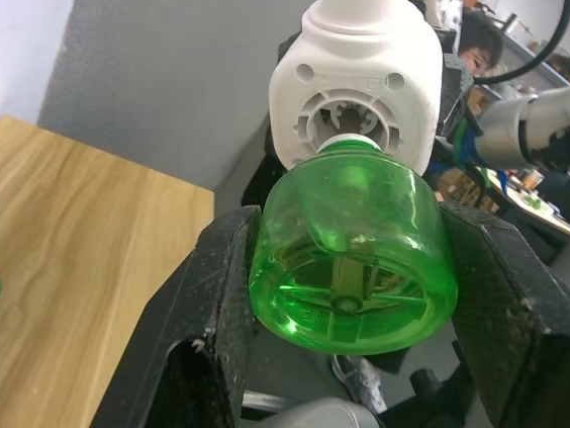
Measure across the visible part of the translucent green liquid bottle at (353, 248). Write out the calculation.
Actual size ~ 4.1 cm
Edge pixels: (252, 270), (442, 229)
Apparent size = sqrt((442 - 252)**2 + (270 - 229)**2) = 194 px
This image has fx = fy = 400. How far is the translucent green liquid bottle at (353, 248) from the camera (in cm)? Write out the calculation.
Depth = focal length * actual size / apparent size = 400 * 4.1 / 194 = 8.5 cm
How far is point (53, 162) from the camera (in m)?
0.462
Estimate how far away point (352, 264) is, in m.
0.076
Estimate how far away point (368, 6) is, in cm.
10.3
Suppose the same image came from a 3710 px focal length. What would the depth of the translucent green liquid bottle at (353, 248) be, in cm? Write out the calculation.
Depth = focal length * actual size / apparent size = 3710 * 4.1 / 194 = 78.4 cm
